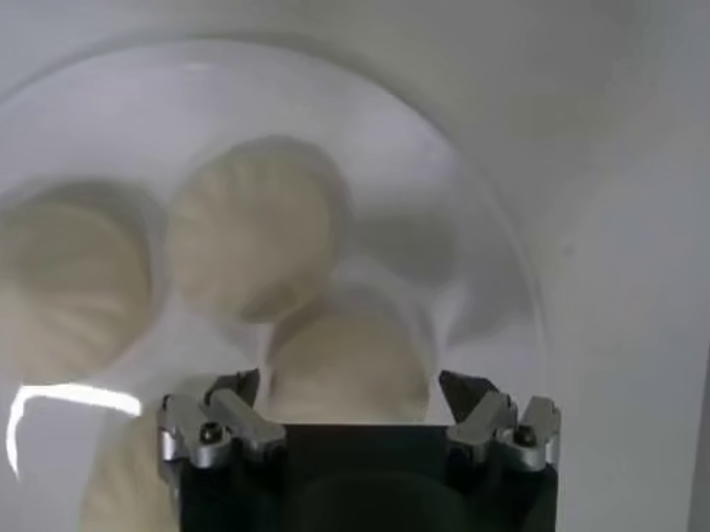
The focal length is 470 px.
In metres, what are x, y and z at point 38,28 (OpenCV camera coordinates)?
(-0.158, -0.118, 0.226)

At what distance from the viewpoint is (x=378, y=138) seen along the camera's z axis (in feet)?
0.829

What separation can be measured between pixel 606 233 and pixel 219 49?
24.2 centimetres

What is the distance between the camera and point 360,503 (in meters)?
0.124

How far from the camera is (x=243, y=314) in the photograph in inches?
9.24

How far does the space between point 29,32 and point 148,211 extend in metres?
0.108

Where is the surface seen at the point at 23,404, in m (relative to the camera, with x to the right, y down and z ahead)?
(-0.155, 0.065, 0.212)

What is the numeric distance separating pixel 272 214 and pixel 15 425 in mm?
157

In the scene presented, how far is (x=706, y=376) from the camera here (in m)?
0.299

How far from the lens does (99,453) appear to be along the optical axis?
21.7cm

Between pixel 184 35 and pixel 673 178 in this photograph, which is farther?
pixel 673 178

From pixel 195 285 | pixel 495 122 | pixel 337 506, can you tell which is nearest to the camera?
pixel 337 506

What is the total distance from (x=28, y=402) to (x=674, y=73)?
41.0cm

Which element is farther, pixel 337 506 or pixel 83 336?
pixel 83 336

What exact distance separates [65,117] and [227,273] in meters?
0.104

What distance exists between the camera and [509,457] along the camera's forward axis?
148mm

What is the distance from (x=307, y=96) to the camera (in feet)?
0.793

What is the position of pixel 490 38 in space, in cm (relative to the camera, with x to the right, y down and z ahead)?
(7.9, -13.3, 28.0)

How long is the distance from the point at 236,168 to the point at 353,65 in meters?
0.088

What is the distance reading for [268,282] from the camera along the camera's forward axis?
23.8 centimetres

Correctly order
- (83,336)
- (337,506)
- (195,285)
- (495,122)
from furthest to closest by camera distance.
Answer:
1. (495,122)
2. (195,285)
3. (83,336)
4. (337,506)

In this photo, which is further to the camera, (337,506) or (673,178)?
(673,178)

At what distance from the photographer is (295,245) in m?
0.243
